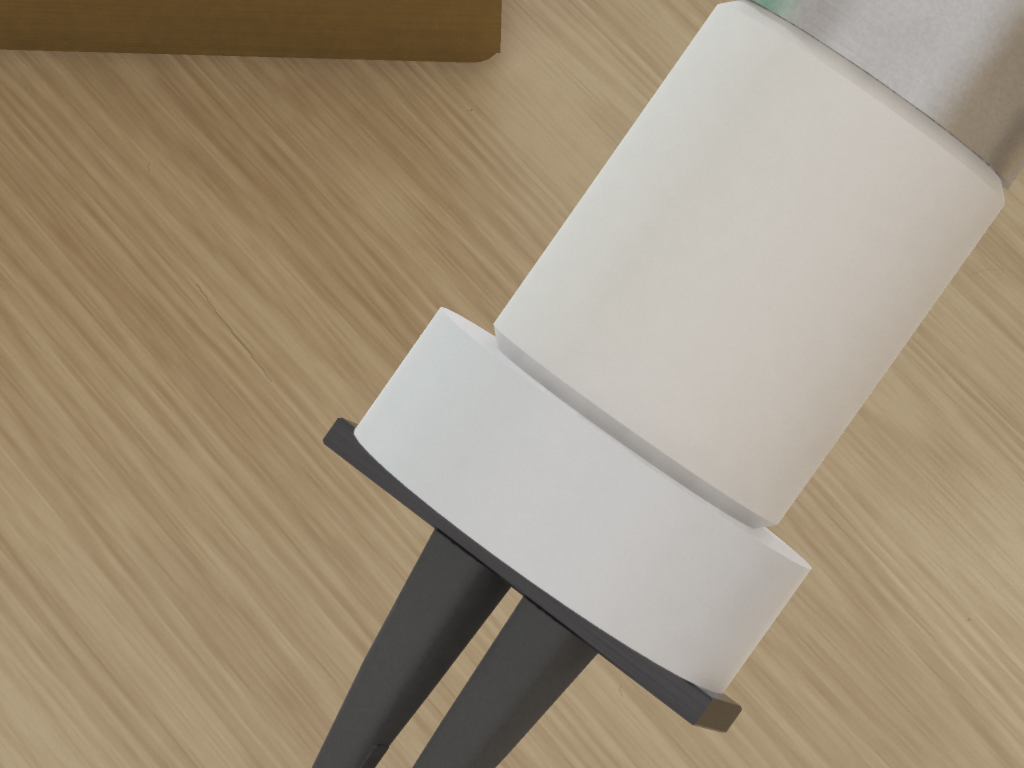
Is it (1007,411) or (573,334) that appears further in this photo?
(1007,411)

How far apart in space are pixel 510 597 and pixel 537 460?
442mm

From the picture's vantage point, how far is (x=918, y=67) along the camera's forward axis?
1.912ft

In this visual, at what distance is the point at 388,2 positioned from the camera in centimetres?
109.3

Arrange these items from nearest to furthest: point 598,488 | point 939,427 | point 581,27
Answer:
point 598,488, point 939,427, point 581,27

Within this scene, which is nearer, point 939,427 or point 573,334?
point 573,334

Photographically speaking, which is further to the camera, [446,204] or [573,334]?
[446,204]

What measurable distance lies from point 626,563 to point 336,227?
0.524 metres

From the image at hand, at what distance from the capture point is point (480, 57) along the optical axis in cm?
112.5

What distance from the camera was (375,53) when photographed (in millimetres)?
1124

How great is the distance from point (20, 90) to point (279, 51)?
0.285 ft

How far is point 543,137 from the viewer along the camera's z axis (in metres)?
1.112

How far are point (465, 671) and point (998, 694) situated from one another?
158 mm

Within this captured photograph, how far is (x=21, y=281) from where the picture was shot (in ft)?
3.535

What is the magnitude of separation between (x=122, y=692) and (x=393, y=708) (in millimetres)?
392

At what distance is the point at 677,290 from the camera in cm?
58.6

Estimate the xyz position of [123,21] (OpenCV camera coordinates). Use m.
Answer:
(-0.127, -0.119, 1.108)

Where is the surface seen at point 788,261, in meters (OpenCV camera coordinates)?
(0.048, -0.021, 0.584)

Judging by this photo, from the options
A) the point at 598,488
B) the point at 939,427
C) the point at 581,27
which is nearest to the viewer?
the point at 598,488

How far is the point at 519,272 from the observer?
1.083 meters

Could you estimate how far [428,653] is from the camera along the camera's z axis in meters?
0.615

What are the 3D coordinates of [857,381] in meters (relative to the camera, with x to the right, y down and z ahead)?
(0.061, 0.000, 0.600)

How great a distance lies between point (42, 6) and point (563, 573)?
56.9cm
